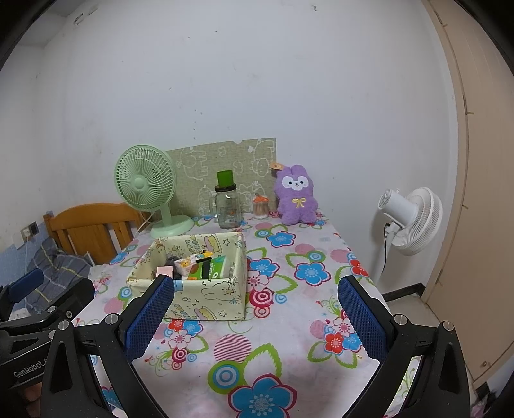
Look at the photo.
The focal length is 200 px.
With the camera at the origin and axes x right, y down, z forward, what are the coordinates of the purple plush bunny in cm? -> [12.7, -10.8, 64.7]
